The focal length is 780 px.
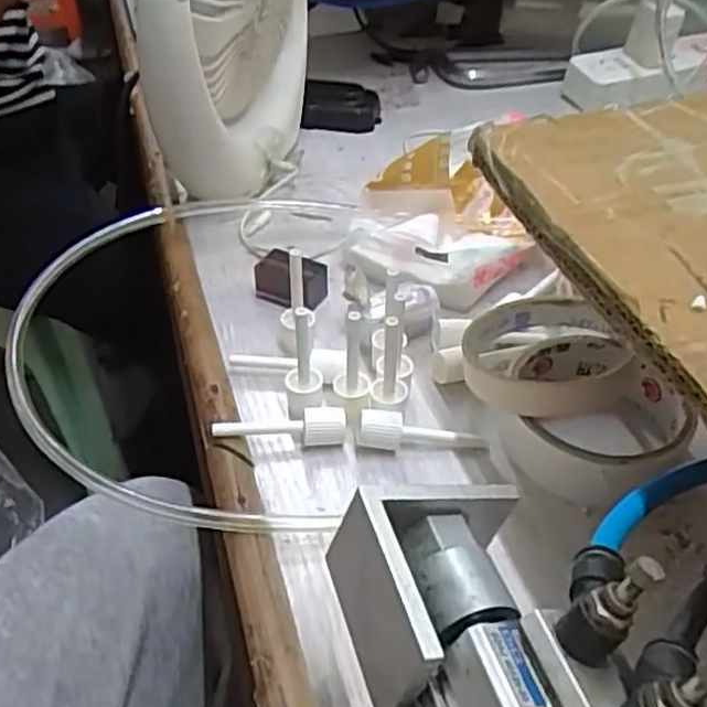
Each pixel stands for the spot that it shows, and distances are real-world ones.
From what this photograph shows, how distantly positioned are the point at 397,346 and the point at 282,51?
1.076 ft

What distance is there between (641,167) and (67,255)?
30.8 cm

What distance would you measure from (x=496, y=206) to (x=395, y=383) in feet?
0.57

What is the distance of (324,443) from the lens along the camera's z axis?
0.38 m

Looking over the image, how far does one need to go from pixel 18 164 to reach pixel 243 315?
0.57 meters

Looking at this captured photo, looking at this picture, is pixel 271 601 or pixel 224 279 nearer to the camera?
pixel 271 601

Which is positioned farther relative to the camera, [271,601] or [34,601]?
[34,601]

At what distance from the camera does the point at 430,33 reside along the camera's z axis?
82.4 cm

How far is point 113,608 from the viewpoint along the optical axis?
1.238ft

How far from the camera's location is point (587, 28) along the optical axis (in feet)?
2.24

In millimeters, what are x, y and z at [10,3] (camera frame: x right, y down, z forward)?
(-374, -381, 832)

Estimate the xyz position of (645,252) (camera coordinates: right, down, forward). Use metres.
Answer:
(0.101, -0.035, 0.272)

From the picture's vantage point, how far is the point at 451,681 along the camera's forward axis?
21.0 centimetres

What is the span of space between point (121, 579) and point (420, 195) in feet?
0.96

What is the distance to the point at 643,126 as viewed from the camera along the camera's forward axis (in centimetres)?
34.4

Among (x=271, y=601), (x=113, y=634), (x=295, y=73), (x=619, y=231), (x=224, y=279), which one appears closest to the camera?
(x=619, y=231)

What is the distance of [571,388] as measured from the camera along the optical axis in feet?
1.17

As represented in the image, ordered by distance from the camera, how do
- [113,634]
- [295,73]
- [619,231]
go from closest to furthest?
[619,231]
[113,634]
[295,73]

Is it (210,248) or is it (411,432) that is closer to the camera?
(411,432)

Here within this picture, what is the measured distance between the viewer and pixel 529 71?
0.72m

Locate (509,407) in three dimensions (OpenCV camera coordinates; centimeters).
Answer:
(7.3, 2.5, 36.9)

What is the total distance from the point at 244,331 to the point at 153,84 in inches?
7.52

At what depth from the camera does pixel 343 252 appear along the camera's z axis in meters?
0.50
